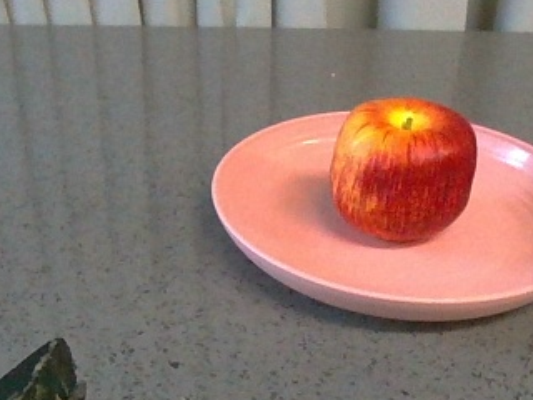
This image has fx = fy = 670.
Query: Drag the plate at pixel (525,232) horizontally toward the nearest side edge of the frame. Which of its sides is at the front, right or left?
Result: right
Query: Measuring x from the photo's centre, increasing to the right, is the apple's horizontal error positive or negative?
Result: positive
